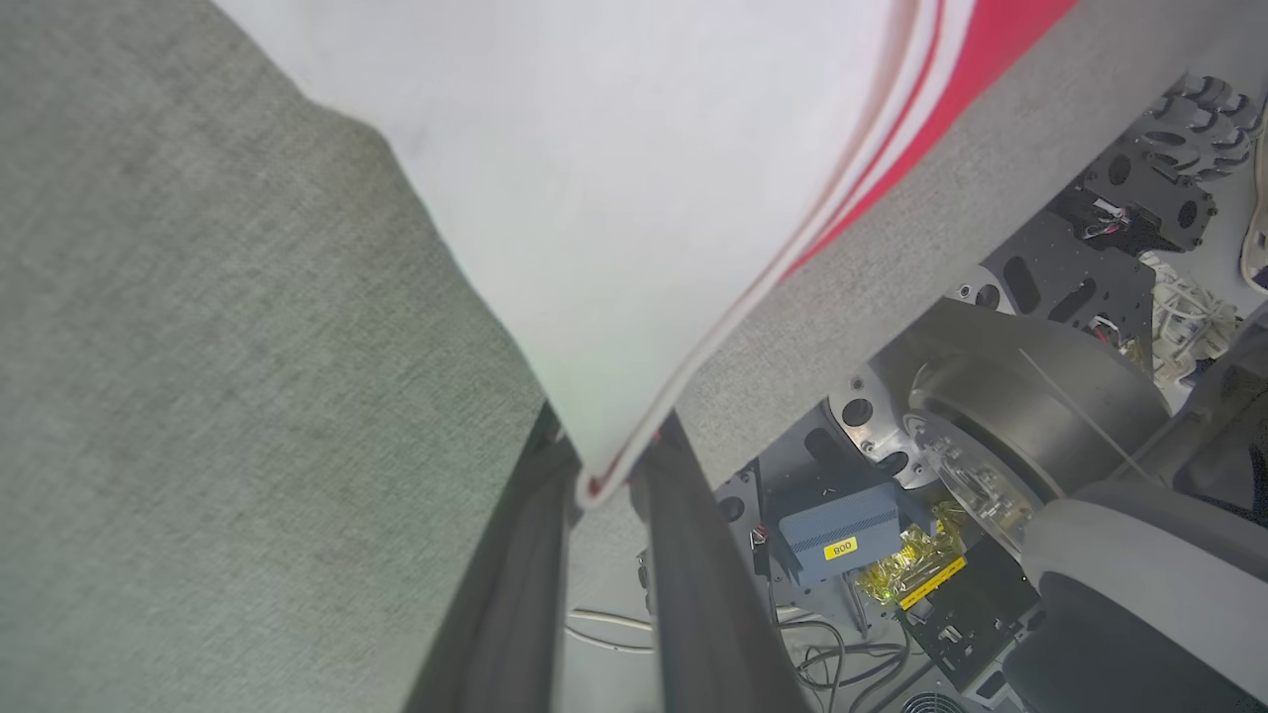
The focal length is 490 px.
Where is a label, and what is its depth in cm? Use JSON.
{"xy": [953, 567], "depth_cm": 49.1}
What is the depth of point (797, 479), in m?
0.441
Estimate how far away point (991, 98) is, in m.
0.130
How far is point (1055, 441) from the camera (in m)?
0.291
